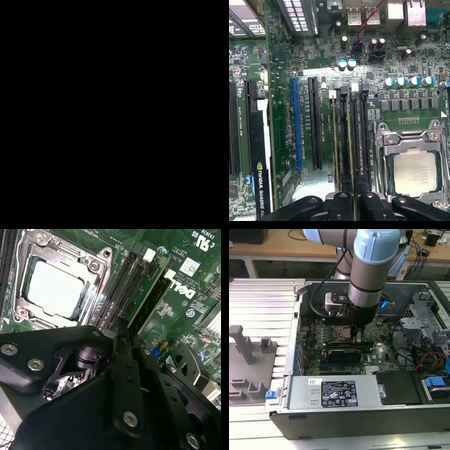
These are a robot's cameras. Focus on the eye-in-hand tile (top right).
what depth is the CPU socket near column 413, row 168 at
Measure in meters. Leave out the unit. 0.180
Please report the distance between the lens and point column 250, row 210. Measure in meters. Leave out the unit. 0.179
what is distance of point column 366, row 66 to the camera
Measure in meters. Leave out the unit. 0.188
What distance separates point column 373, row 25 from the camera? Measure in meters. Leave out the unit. 0.176
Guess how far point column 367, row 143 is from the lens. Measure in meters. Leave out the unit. 0.183
